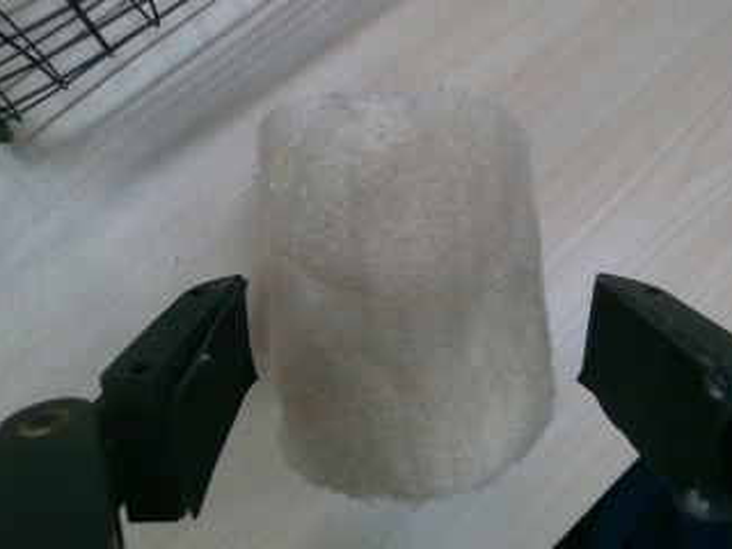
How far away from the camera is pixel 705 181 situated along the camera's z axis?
181mm

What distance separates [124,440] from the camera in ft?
0.214

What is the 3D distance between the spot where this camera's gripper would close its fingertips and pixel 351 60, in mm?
77

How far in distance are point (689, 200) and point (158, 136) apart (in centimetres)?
18.1

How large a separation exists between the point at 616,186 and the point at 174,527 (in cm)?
17.9

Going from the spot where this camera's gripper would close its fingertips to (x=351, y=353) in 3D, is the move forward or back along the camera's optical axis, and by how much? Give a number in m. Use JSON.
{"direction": "back", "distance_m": 0.020}

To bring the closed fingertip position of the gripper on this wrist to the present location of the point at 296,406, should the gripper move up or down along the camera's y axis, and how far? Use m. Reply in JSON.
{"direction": "down", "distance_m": 0.019}

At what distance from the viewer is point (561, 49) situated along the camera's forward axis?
0.526 feet

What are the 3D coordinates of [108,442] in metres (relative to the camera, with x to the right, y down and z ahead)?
(-0.034, 0.022, 0.065)

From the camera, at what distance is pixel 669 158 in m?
0.176

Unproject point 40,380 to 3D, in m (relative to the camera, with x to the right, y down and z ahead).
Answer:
(-0.086, 0.028, 0.131)

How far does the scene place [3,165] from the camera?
12.4cm

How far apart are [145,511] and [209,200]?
0.088m

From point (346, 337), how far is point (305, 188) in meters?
0.029

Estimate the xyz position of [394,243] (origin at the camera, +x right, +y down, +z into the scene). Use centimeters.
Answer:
(0.5, -0.6, 9.0)

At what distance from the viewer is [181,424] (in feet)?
0.223

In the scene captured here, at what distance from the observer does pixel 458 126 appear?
90 millimetres

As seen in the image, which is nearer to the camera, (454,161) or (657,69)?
(454,161)

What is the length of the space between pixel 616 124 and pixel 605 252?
0.145 ft

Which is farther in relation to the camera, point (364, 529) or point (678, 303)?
point (364, 529)

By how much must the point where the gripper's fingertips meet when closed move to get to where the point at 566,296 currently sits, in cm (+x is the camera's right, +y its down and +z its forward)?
(5.9, 0.0, 5.7)

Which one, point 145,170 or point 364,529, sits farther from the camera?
point 364,529

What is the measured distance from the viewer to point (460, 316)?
92 millimetres

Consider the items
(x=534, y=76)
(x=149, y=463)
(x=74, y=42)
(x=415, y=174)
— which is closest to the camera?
(x=149, y=463)

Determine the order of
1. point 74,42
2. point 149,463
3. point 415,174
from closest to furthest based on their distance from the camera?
point 149,463
point 415,174
point 74,42

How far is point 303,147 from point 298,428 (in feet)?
0.182

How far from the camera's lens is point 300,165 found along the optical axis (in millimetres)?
93
